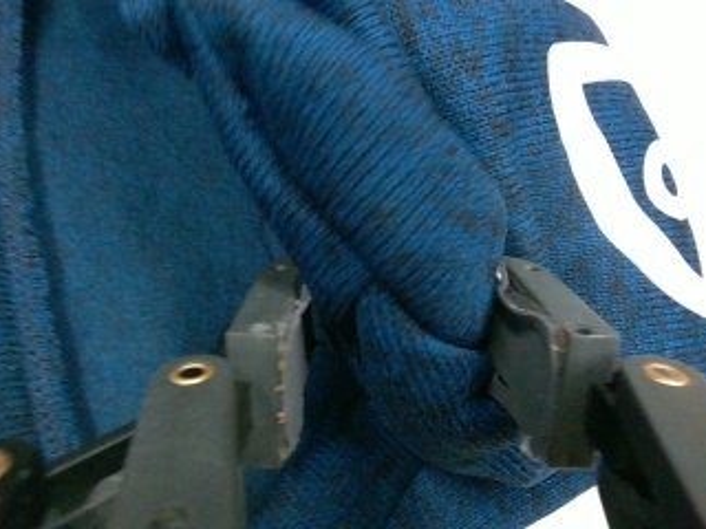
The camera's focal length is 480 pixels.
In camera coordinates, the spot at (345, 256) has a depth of 8.4 centimetres.
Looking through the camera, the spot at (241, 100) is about 8.5 centimetres away.
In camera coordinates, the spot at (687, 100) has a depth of 17.6 centimetres.
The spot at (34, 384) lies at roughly 9.5 centimetres from the camera.
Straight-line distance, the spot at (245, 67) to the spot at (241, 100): 0.6 centimetres.
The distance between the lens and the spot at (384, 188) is 7.9 centimetres.
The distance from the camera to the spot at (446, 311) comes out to 8.3 centimetres.
